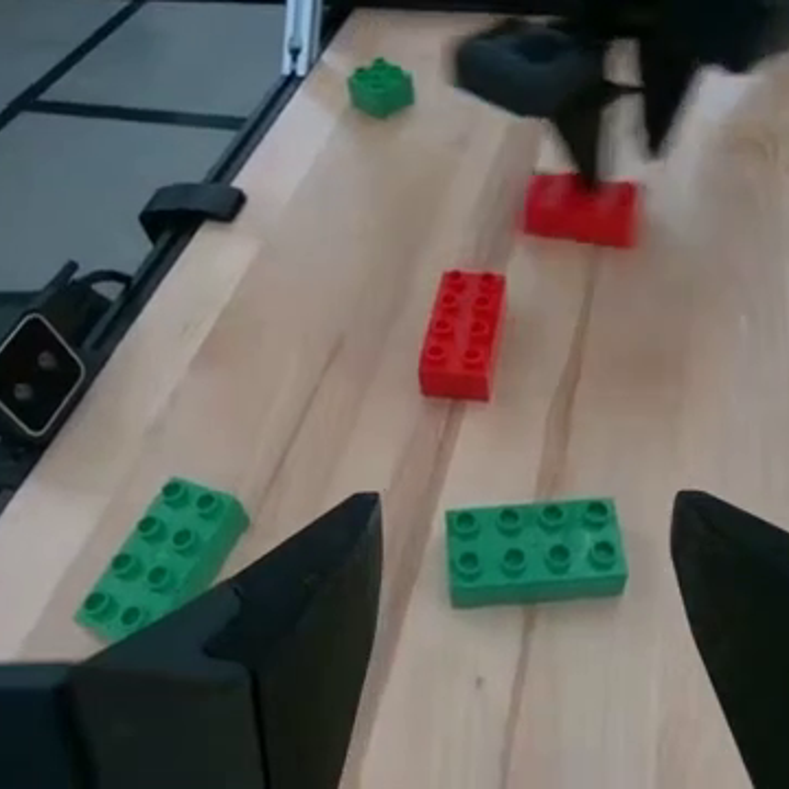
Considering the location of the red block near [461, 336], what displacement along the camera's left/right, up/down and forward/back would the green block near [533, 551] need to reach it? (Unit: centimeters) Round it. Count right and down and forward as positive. [-3, -8, +7]
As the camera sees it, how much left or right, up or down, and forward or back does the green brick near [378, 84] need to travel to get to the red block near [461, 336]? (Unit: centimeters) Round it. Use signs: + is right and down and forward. [+5, +18, -14]
